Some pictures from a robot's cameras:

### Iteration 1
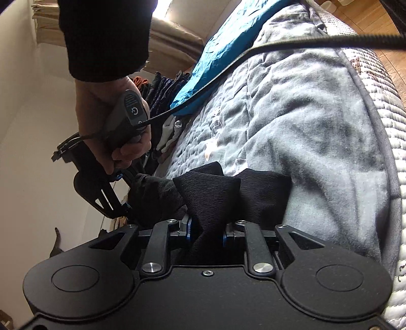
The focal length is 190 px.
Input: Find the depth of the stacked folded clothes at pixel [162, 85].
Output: Roughly 0.711 metres.

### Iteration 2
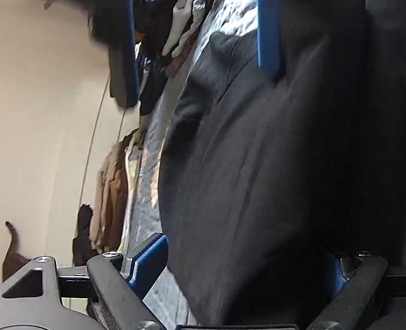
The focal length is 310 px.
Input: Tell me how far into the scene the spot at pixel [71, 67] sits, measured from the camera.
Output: Roughly 1.833 metres.
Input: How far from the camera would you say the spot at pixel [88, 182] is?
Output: Roughly 1.734 metres.
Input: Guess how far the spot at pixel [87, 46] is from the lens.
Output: Roughly 1.874 metres.
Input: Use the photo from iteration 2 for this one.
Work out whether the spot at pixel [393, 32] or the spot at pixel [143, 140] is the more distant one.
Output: The spot at pixel [143, 140].
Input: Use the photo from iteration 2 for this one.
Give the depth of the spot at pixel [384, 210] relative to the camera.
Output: Roughly 0.119 metres.

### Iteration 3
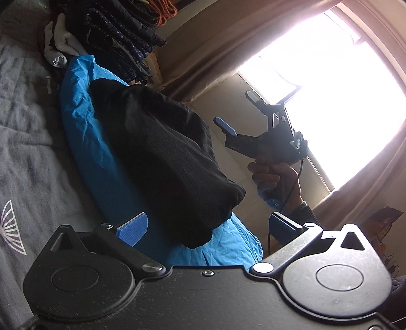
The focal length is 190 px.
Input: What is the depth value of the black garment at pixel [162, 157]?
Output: Roughly 0.240 metres.
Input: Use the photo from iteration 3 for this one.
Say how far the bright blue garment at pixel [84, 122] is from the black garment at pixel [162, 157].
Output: Roughly 0.122 metres.
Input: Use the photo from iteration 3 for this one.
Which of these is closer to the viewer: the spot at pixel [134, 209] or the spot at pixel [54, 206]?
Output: The spot at pixel [54, 206].

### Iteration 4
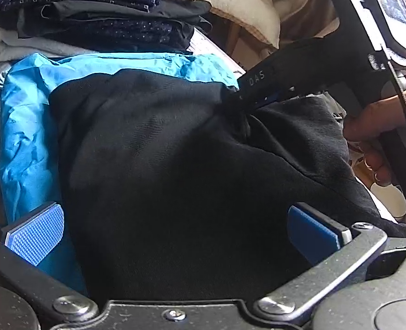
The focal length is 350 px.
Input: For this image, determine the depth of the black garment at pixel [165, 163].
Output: Roughly 0.245 metres.
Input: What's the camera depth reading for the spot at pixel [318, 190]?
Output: Roughly 0.242 metres.
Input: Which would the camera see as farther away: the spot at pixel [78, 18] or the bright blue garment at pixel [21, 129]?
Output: The spot at pixel [78, 18].
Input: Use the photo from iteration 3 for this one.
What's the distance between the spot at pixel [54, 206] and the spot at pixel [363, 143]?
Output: Roughly 1.483 metres.
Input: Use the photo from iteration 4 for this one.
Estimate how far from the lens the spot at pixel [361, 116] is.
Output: Roughly 0.210 metres.
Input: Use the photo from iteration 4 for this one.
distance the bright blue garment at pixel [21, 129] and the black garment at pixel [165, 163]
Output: Roughly 0.155 metres.
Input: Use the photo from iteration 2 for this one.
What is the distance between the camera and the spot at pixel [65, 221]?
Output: Roughly 1.677 metres.
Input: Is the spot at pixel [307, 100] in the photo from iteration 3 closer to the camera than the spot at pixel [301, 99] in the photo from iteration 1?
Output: Nope.
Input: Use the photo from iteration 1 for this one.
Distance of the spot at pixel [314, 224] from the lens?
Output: Roughly 0.104 metres.
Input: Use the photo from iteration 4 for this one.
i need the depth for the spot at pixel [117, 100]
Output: Roughly 0.290 metres.
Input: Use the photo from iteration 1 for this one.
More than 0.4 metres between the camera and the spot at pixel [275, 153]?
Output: Nope.
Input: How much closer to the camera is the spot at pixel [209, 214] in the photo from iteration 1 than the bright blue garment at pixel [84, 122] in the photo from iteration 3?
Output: 0.089 metres.
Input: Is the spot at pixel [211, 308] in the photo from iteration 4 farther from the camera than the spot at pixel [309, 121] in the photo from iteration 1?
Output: Nope.
